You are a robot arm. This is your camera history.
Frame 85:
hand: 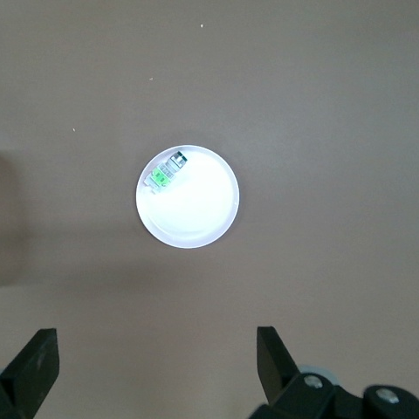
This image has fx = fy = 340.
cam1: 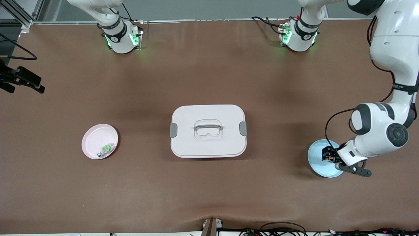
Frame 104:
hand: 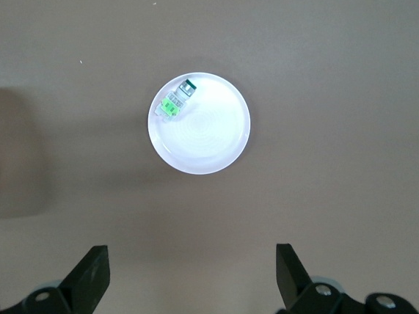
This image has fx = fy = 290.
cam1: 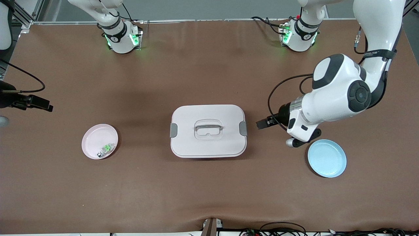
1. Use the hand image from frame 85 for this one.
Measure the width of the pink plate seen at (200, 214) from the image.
187mm
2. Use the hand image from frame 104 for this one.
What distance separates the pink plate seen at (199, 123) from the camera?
522mm
